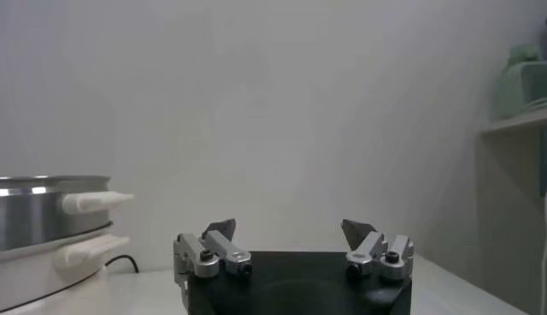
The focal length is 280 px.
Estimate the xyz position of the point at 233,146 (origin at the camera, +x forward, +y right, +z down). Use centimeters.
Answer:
(68.9, -10.5, -2.9)

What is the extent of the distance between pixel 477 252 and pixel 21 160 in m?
1.149

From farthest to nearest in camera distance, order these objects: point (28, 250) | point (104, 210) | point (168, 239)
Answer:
point (168, 239), point (104, 210), point (28, 250)

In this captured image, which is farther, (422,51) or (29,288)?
(422,51)

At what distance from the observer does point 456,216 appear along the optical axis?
0.691 m

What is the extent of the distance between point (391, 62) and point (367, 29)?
10.5cm

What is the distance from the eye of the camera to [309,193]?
687 millimetres

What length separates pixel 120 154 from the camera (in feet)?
2.248

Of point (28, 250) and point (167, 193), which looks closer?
point (28, 250)

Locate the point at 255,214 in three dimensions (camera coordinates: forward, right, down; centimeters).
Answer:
(68.0, -5.2, 13.5)

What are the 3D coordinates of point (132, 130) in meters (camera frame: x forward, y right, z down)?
(0.688, -0.355, -0.069)

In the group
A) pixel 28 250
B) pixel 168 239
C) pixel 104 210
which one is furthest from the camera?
pixel 168 239

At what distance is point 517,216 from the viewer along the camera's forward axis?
2.274 ft

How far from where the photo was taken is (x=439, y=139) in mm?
702

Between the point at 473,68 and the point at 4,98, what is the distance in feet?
3.879

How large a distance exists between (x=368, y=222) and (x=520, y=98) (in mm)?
448

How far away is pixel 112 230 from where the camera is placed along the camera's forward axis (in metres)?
0.671

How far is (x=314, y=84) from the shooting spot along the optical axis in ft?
2.302

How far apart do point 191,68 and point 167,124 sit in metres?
0.151

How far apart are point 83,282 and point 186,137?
1.295ft

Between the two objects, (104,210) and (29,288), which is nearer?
(29,288)

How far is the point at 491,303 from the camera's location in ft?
1.320

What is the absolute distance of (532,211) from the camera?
0.695 metres
